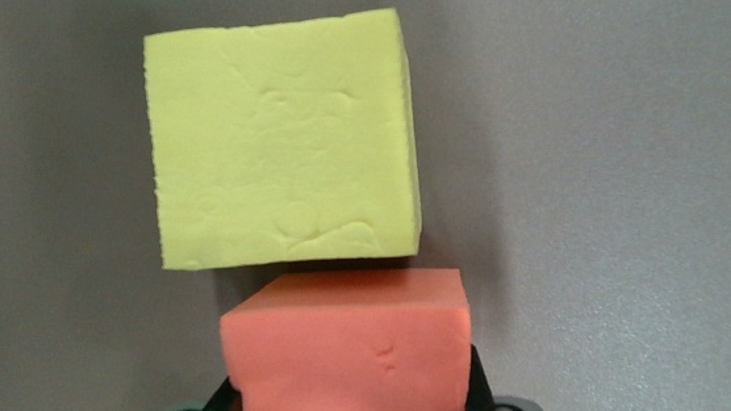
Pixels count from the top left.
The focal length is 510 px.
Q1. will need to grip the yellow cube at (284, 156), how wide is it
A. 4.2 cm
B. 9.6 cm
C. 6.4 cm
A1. C.

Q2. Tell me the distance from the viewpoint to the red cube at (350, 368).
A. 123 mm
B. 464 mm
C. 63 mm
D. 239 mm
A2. A.

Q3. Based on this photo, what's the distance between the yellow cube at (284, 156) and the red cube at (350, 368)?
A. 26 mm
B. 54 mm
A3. B.

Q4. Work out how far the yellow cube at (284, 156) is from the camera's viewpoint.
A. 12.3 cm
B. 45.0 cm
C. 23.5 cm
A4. A.

